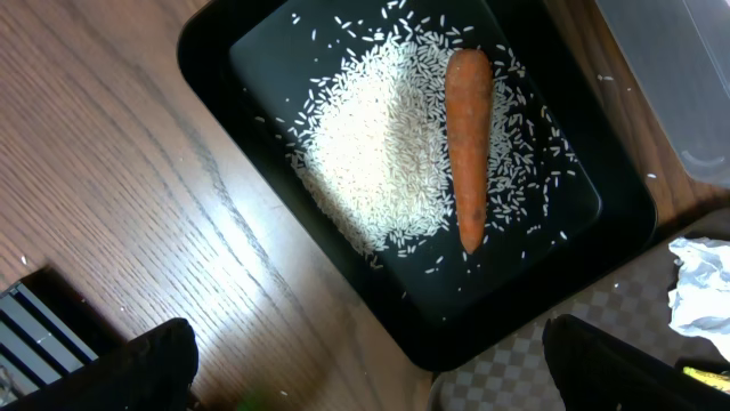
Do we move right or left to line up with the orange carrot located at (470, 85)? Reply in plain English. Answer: To reach the orange carrot, the hand has to go right.
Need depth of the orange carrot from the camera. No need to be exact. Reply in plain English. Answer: The distance between the lens and the orange carrot is 22 cm.
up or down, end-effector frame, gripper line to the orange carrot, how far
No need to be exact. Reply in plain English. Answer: In the end effector's frame, the orange carrot's up/down displacement from the approach line is 4 cm up.
